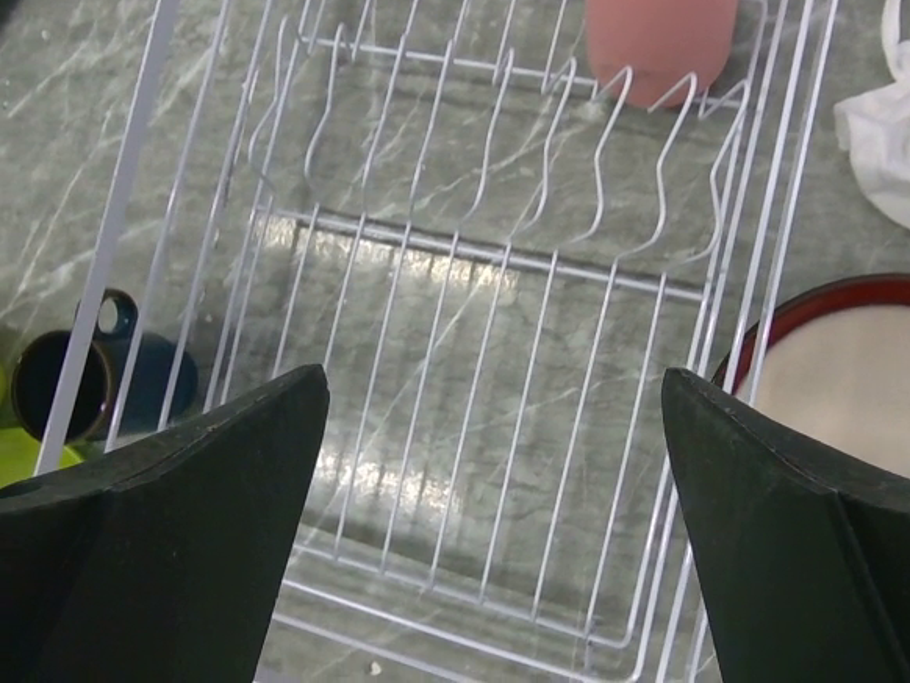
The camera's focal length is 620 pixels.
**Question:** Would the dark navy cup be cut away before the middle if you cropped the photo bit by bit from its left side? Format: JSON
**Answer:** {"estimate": "yes"}

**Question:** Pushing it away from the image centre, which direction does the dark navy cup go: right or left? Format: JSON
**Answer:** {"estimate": "left"}

